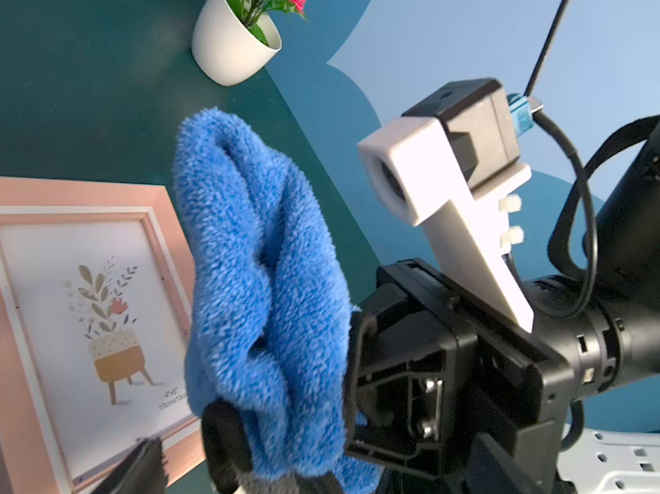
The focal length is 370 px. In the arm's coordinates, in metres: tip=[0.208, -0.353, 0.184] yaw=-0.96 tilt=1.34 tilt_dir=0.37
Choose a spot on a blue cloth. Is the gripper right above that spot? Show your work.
Blue cloth: at (263, 285)
Spot straight below the gripper: (232, 453)
Offset right in the picture ≈ -0.021 m (measured parallel to the ground, though from here the point appears right of the landing spot)
Offset up in the picture ≈ 0.032 m
Picture right, in the arm's axes = (cos(yaw), sin(yaw)) = (cos(-0.96), sin(-0.96)) = (0.574, -0.819)
Picture up, in the arm's axes = (-sin(yaw), cos(yaw)) = (0.819, 0.574)
Move = offset right × picture right + offset up × picture up = -0.021 × (0.574, -0.819) + 0.032 × (0.819, 0.574) = (0.014, 0.036) m
Goal = tip + move = (0.208, -0.353) + (0.014, 0.036) = (0.222, -0.317) m
Length of the move = √(0.014² + 0.036²) = 0.039 m
Lined up (within 0.02 m)? 0.039 ≥ 0.02, so no
